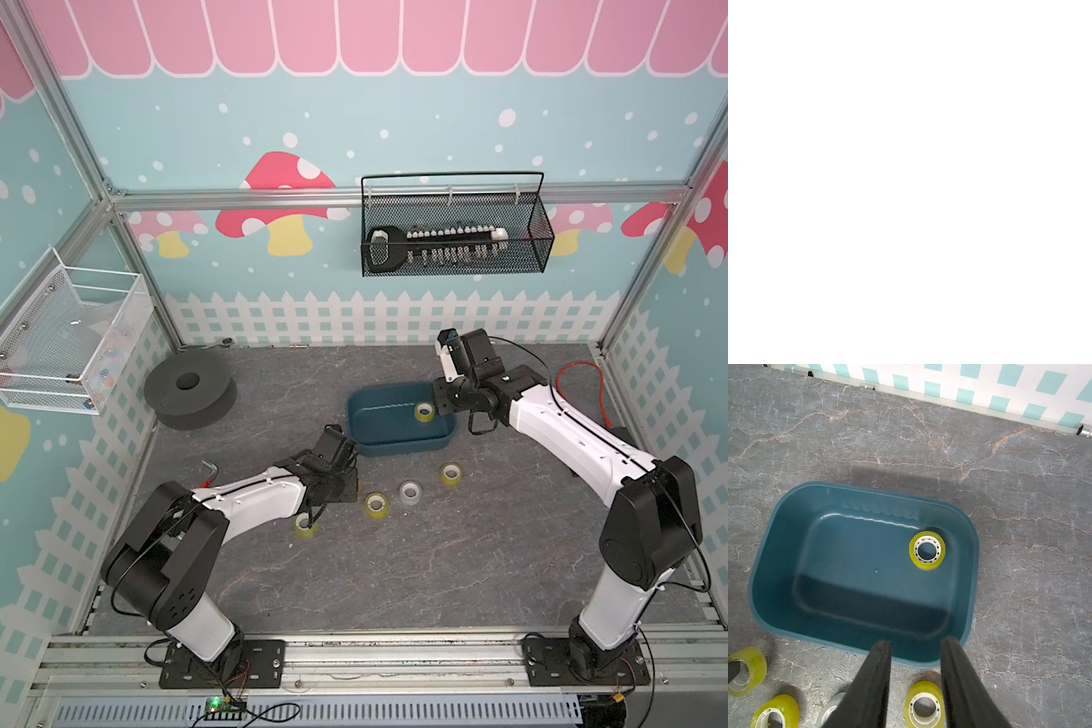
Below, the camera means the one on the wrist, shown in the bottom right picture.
the teal-blue storage box seen at (x=779, y=559) offset from gripper (L/R): left 17.6 cm
the teal-blue storage box seen at (x=779, y=559) forward offset from the jaw tips along the approach axis: 16.0 cm
